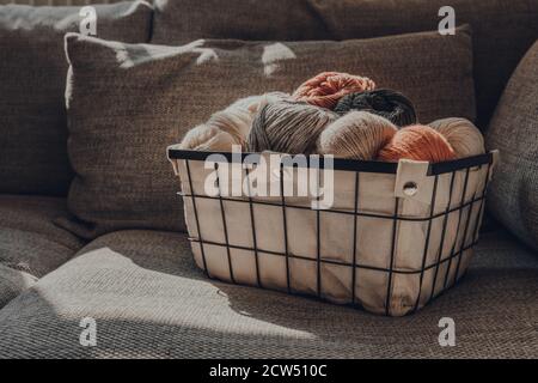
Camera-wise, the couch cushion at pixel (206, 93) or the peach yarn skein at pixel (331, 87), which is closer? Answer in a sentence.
In this photo, of the couch cushion at pixel (206, 93) and the peach yarn skein at pixel (331, 87), the one closer to the camera is the peach yarn skein.
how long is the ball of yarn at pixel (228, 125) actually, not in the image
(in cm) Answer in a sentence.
A ruler laid along the ball of yarn at pixel (228, 125) would read about 13.7 cm.
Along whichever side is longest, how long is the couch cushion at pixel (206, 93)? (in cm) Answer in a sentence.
Physically, the couch cushion at pixel (206, 93) is about 61.7 cm in length.
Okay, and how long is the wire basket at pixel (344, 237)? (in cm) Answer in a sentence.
In the real world, the longest dimension of the wire basket at pixel (344, 237) is about 34.1 cm.
